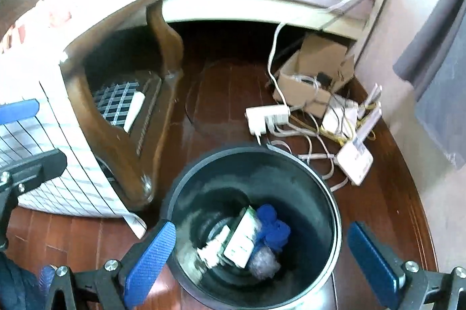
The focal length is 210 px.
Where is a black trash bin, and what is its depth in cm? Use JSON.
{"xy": [258, 172], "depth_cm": 35.9}
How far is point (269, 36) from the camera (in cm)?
106.4
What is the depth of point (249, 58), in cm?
91.8
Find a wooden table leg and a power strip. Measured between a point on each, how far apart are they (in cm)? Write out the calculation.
Wooden table leg: pixel (124, 145), depth ≈ 31.1 cm
Power strip: pixel (267, 117), depth ≈ 62.6 cm
Offset across the image ≈ 28.5 cm
Depth offset = 62.6 - 31.1 = 31.5 cm
Distance = √(offset across the image² + depth offset²) = √(28.5² + 31.5²) = 42.5 cm
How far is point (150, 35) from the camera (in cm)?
49.9
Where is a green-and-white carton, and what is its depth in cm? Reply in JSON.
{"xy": [241, 239], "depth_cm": 40.9}
